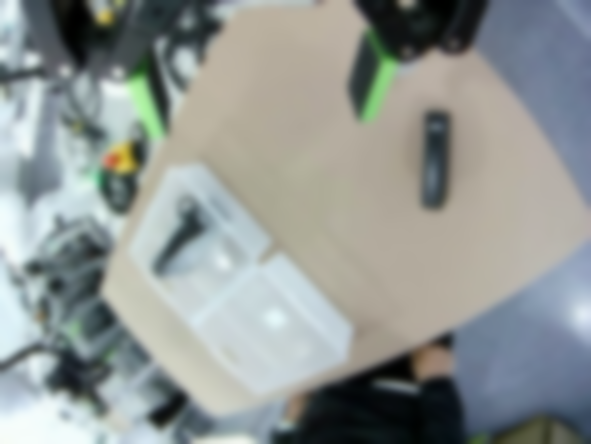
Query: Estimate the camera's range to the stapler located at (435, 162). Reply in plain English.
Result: The depth is 360mm.
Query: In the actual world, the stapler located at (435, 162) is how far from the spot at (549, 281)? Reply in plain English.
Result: That's roughly 1361mm.
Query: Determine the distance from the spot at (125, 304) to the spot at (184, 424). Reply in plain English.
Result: They're about 2416mm apart.
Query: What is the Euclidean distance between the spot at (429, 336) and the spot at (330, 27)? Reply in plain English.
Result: My estimate is 498mm.
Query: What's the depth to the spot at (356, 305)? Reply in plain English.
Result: Roughly 550mm.
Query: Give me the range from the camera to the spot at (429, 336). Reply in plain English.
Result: It's about 506mm away.
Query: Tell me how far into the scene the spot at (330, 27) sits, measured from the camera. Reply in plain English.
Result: It's roughly 400mm from the lens.
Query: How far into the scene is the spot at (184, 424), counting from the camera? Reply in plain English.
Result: Its depth is about 2621mm.
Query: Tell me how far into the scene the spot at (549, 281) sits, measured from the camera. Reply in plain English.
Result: Roughly 1201mm.
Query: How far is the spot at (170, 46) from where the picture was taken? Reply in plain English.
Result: Maybe 678mm.
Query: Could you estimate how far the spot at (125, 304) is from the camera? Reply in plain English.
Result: About 956mm.
